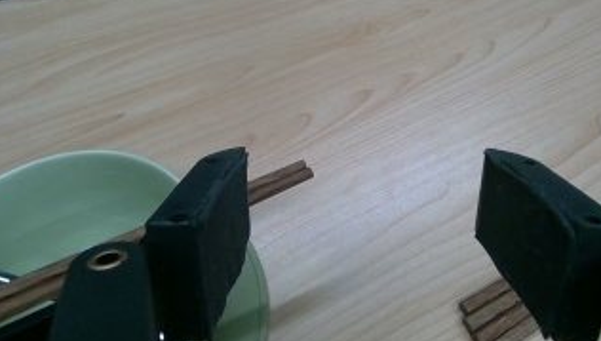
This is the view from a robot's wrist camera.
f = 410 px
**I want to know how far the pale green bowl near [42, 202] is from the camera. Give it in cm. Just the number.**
19.6

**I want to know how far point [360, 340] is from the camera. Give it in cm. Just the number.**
20.9

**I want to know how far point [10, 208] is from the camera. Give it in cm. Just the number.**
18.9

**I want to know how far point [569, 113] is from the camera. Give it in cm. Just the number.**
28.1

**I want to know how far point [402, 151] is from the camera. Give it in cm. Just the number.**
26.9

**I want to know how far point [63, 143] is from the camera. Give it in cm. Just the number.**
28.1

